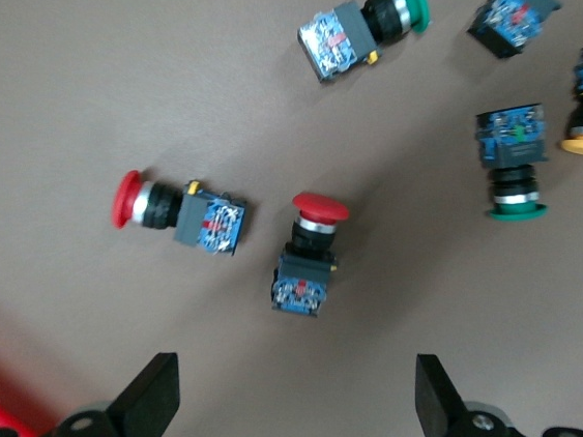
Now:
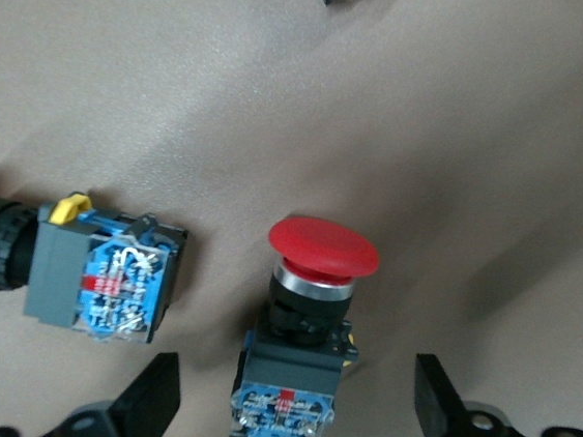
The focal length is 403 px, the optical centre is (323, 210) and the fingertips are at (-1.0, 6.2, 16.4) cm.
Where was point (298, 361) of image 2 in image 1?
[308, 265]
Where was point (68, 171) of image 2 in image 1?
[184, 170]
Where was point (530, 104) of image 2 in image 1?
[430, 133]
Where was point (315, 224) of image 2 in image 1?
[315, 195]
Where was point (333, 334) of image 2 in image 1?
[326, 255]
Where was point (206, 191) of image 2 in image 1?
[257, 180]
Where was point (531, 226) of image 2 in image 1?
[434, 199]
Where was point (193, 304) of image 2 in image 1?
[248, 242]
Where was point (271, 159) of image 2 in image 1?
[291, 163]
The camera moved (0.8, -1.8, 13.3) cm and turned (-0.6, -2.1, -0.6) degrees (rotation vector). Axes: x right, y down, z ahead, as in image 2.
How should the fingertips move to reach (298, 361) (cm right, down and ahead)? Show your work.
Same point in image 1: (308, 265)
Lens distortion: small
With the camera's turn undone = (308, 265) rotated by (0.6, 2.1, 0.6) degrees = (322, 261)
Disparity in y = 261 − 361 = -100 px
Pixels from centre = 261 − 210 = 51 px
Depth = (focal length × move down − pixels from centre × move ahead) / disparity = (403 × (-1.8) − 51 × 13.3) / (-100) = (-725.4 − 678.3) / (-100) = -1403.7 / (-100) = 14.0 cm
Right of the camera = (x − centre x) × depth / focal length = (298 − 323) × 14.0 / 403 = -0.9 cm
Down from the camera = (y − centre y) × depth / focal length = (361 − 210) × 14.0 / 403 = 5.2 cm
From the fingertips = (right, down, depth) − fingertips = (-0.9, 5.2, 14.0) − (-1.0, 6.2, 16.4) = (0.1, -1.0, -2.4) cm
Between the fingers? maybe
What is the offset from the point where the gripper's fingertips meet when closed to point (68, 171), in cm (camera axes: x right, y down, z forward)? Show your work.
Same point in image 1: (184, 170)
Lens distortion: small
With the camera's turn undone = (184, 170) rotated by (0.6, 2.1, 0.6) degrees = (201, 165)
Disparity in x = 201 − 68 = 133 px
Pixels from centre = 201 − 323 = -122 px
Depth = (focal length × move right − pixels from centre × move ahead) / disparity = (403 × 0.8 − (-122) × 13.3) / 133 = (322.4 − (-1622.6)) / 133 = 1945 / 133 = 14.6 cm
Right of the camera = (x − centre x) × depth / focal length = (68 − 323) × 14.6 / 403 = -9.2 cm
Down from the camera = (y − centre y) × depth / focal length = (171 − 210) × 14.6 / 403 = -1.4 cm
From the fingertips = (right, down, depth) − fingertips = (-9.2, -1.4, 14.6) − (-1.0, 6.2, 16.4) = (-8.2, -7.6, -1.8) cm
Between the fingers? no
